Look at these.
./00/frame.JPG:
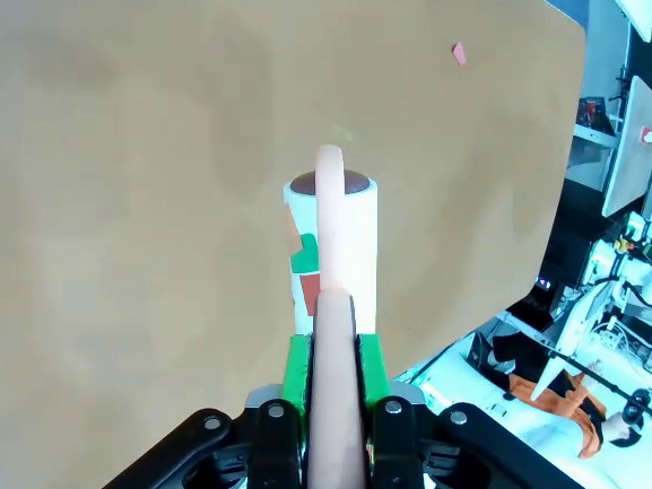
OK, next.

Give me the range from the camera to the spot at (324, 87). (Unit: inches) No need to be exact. 13 inches.
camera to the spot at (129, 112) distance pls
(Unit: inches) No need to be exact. 10 inches.
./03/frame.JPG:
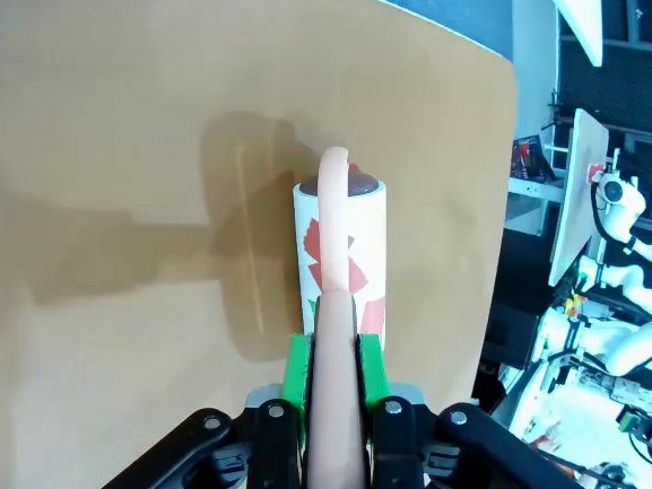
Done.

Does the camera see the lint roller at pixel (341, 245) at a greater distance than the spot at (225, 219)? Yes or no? No.
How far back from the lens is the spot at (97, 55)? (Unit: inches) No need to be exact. 5 inches.
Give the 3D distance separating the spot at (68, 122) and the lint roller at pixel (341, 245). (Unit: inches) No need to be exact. 4 inches.
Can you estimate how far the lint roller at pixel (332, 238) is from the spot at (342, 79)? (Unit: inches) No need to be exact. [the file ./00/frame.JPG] 9 inches.
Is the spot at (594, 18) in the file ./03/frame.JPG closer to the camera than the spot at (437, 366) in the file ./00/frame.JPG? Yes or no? Yes.
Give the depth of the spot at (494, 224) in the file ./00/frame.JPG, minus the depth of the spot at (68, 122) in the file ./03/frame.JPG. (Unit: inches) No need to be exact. 20 inches.
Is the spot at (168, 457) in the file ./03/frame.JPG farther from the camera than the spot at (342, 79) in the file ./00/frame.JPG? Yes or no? No.
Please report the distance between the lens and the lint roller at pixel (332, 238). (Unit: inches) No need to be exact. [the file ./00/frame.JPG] 6 inches.
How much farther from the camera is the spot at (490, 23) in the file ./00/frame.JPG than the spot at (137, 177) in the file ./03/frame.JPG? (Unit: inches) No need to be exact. 11 inches.
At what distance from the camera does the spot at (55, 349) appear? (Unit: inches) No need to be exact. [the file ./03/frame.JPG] 5 inches.
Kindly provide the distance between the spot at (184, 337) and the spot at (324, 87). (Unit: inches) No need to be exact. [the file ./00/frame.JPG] 10 inches.
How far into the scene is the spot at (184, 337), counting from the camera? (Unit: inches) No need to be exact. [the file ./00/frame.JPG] 13 inches.
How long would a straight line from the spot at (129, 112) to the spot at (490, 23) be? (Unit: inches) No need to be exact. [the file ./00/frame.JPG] 17 inches.
